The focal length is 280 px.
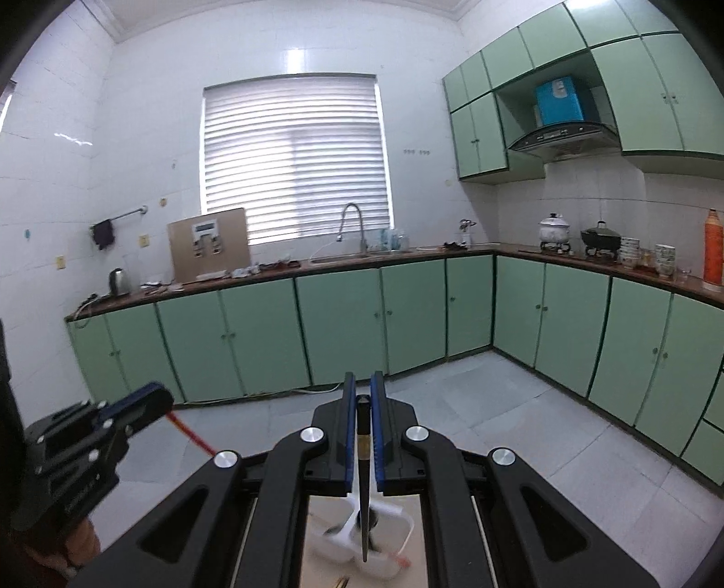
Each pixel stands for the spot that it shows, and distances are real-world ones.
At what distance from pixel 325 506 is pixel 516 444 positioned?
3.768 ft

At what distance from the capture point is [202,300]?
140.6 centimetres

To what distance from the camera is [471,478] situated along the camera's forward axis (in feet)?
0.205

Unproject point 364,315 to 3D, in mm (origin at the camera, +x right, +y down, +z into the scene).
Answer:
(16, 126, 1650)

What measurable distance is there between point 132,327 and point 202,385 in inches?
23.48

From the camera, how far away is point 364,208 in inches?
83.47

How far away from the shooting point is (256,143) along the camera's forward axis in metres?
1.808

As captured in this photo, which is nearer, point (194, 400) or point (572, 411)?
point (572, 411)

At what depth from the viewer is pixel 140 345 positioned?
1.331m

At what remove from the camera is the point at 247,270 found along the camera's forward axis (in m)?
1.554

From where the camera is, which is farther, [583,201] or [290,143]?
[290,143]

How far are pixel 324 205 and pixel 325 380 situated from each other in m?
1.266

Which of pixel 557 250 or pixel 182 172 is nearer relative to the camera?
pixel 557 250

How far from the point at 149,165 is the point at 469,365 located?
290.5 centimetres

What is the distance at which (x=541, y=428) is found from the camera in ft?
3.571

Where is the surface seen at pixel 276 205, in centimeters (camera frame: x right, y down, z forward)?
(-63.5, -66.6, 194.5)

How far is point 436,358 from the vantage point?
1.873m
